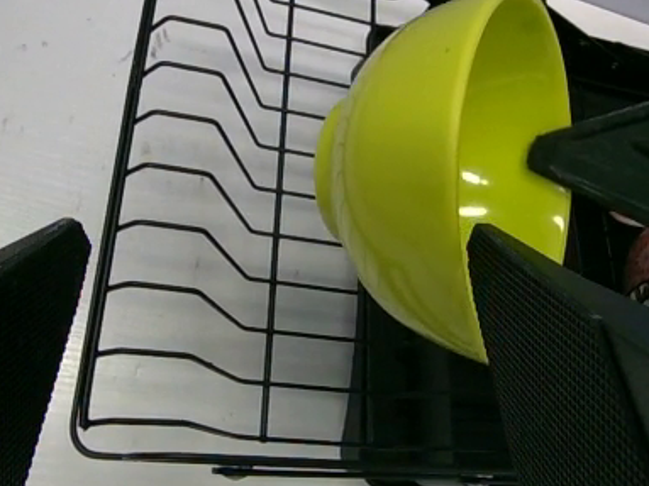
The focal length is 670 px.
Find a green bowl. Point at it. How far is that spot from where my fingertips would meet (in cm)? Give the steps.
Where the fingertips would meet: at (274, 235), depth ≈ 14.9 cm
Green bowl: at (439, 170), depth ≈ 16.0 cm
Ahead = object depth - fingertip depth = 16.0 - 14.9 = 1.1 cm
Right of the fingertips ≈ 3.9 cm
Down from the fingertips ≈ -1.4 cm
Straight-line distance = √(ahead² + right² + down²) = √(1.1² + 3.9² + (-1.4)²) = 4.3 cm
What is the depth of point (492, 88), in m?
0.241
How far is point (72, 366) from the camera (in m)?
0.367
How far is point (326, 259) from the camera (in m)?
0.438
